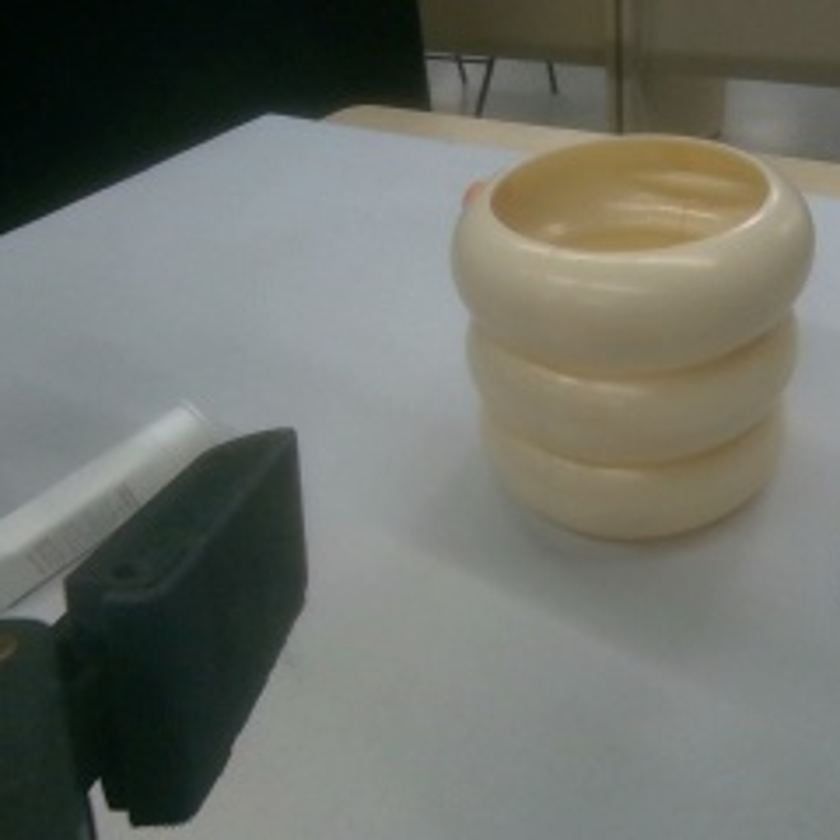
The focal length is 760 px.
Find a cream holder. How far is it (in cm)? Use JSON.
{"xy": [680, 313], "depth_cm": 18.8}
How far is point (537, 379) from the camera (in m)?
0.211
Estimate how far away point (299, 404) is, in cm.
32.1
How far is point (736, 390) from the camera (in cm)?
20.8
